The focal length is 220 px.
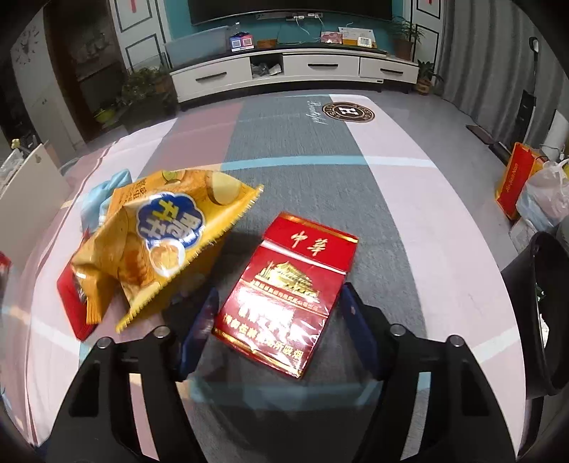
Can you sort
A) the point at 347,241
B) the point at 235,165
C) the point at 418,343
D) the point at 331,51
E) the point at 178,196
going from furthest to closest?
1. the point at 331,51
2. the point at 235,165
3. the point at 347,241
4. the point at 178,196
5. the point at 418,343

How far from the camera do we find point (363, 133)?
0.251 metres

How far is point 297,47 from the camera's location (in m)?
1.184

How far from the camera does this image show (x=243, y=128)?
0.903 ft

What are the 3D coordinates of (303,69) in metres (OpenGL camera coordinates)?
(0.158, 1.217, -1.315)

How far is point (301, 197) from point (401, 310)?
12.2 centimetres

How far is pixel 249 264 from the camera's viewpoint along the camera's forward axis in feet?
0.415

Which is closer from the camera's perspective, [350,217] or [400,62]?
[350,217]

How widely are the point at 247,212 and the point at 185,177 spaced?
6.8 centimetres

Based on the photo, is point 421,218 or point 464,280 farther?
point 421,218

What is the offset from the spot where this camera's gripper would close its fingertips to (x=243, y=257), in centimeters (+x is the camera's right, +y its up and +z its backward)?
(-2.9, 1.7, -2.9)

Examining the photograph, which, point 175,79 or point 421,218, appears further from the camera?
point 175,79

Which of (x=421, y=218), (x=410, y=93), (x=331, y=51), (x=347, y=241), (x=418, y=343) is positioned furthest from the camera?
(x=410, y=93)

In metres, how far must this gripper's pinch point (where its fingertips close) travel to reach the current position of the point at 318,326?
0.033

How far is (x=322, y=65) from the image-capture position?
1296 millimetres

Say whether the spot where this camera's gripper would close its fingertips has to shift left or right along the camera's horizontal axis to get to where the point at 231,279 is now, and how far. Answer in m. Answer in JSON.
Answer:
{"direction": "left", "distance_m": 0.037}

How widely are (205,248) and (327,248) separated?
0.234 feet

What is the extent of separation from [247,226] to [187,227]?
0.062m

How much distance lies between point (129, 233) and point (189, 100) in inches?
69.41

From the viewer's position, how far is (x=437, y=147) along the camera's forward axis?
96.7 centimetres

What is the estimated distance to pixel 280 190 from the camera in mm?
195

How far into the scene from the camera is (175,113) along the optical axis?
1400 millimetres

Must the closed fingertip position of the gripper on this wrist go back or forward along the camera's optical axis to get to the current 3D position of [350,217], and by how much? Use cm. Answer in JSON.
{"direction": "forward", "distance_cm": 4.3}

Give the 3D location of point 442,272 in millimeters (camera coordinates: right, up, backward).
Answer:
(125, -32, -134)

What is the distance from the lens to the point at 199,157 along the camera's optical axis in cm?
24.4

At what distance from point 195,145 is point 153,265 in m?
0.207

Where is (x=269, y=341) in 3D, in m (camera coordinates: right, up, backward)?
(-0.007, -0.055, -0.101)
